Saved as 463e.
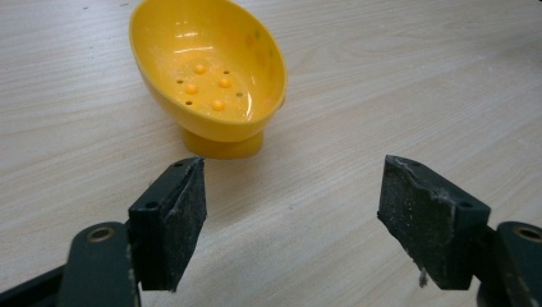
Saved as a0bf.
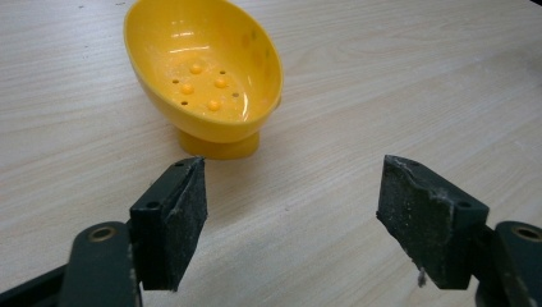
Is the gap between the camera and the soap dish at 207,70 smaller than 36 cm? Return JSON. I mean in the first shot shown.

{"result": true}

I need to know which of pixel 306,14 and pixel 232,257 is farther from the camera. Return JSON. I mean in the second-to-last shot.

{"result": "pixel 306,14"}

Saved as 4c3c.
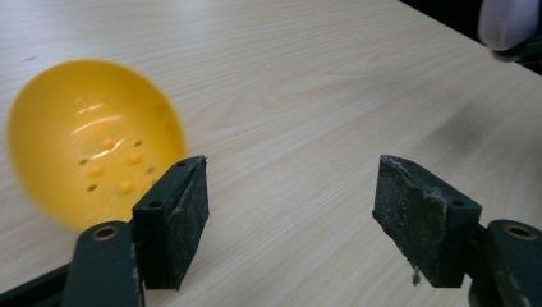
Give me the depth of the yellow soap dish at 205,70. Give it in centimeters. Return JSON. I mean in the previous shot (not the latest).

{"result_cm": 18.2}

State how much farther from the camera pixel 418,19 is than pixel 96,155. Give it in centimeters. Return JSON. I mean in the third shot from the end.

{"result_cm": 19.5}

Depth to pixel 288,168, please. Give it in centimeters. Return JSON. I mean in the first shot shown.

{"result_cm": 17.6}

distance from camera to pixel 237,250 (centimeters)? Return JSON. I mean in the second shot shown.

{"result_cm": 13.9}

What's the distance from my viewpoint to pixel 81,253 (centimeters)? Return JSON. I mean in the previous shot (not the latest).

{"result_cm": 5.8}

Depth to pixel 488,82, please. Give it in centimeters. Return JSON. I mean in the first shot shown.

{"result_cm": 28.3}

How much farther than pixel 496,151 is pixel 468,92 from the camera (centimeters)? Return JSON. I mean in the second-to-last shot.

{"result_cm": 4.8}

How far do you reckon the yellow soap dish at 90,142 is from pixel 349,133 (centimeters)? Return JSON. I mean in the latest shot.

{"result_cm": 20.9}

